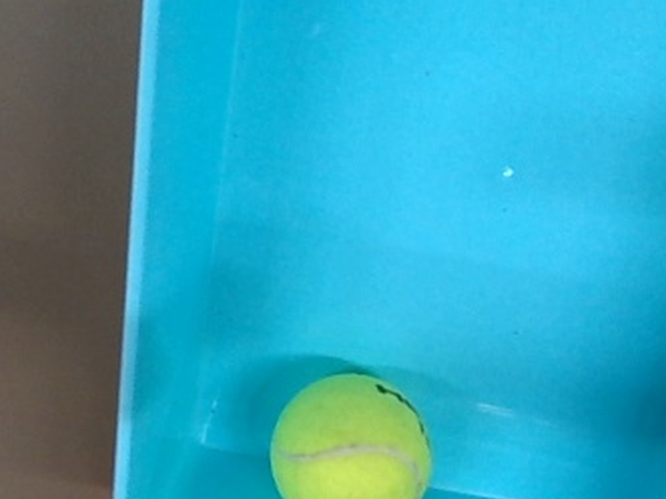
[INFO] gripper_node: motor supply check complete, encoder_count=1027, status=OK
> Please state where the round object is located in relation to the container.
The tennis ball is in the blue container.
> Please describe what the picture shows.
The picture shows a yellow-green tennis ball resting near the corner of a bright blue container, with a brown surface visible to the left.
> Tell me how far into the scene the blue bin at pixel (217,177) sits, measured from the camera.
Somewhere near 307 mm.
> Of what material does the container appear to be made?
Smooth plastic, apparently.
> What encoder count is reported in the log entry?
1027
